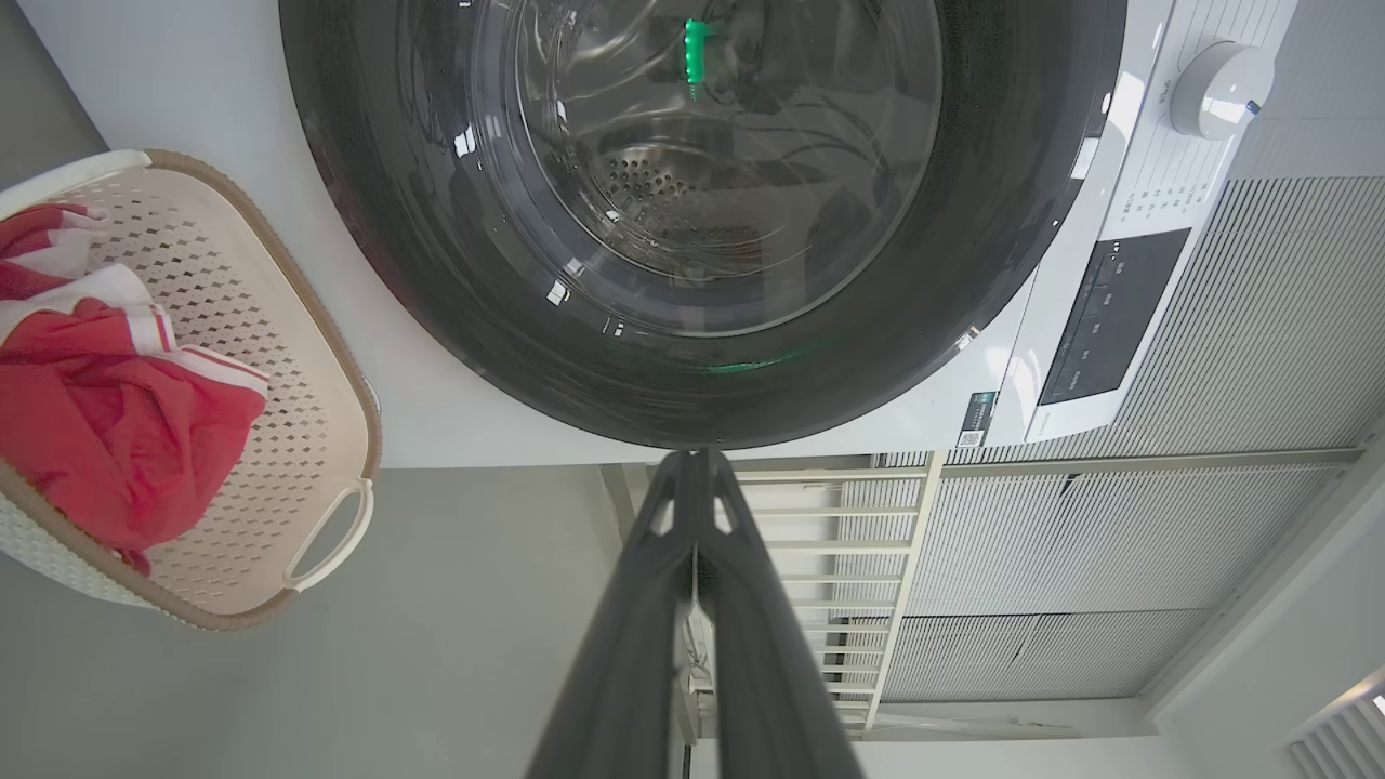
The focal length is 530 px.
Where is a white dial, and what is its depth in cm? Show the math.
Location: (1228, 77)
Edges: (1210, 139), (1234, 42)
Apparent size = √((1234 − 1210)² + (139 − 42)²) = 100 px
Real size ≈ 5.9 cm
Distance from the camera = focal length × real size ÷ apparent size = 530 × 5.9 ÷ 100 = 31.3 cm
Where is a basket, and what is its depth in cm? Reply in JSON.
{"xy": [195, 241], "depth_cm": 36.4}
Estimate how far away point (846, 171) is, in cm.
38.7
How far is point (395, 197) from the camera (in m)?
0.357
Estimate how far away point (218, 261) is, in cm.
37.6
